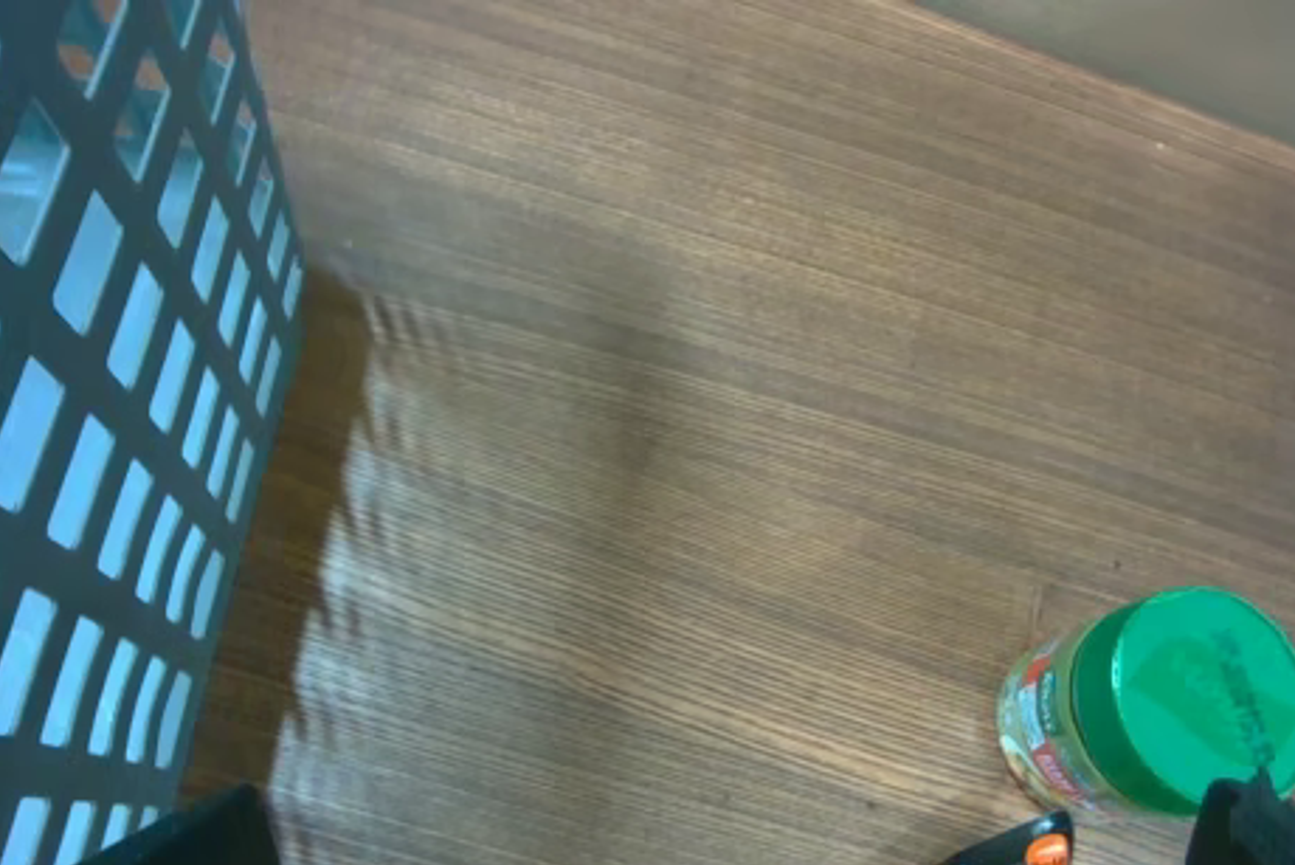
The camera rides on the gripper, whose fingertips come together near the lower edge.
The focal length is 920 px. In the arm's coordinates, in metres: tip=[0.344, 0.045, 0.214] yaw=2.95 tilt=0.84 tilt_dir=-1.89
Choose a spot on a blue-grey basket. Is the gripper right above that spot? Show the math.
Blue-grey basket: at (68, 257)
Where the gripper would land: (636, 860)
Offset right in the image ≈ -0.117 m
Offset up in the image ≈ 0.101 m
Image right, in the arm's axes = (cos(yaw), sin(yaw)) = (cos(2.95), sin(2.95)) = (-0.982, 0.190)
Image up, in the arm's axes = (-sin(yaw), cos(yaw)) = (-0.190, -0.982)
Move = offset right · image right + offset up · image up = -0.117 · (-0.982, 0.190) + 0.101 · (-0.190, -0.982) = (0.096, -0.121) m
Target = tip + move = (0.344, 0.045) + (0.096, -0.121) = (0.440, -0.076) m
Distance to move = √(0.096² + (-0.121)²) = 0.154 m
Lined up (within 0.02 m)? 0.154 ≥ 0.02, so no
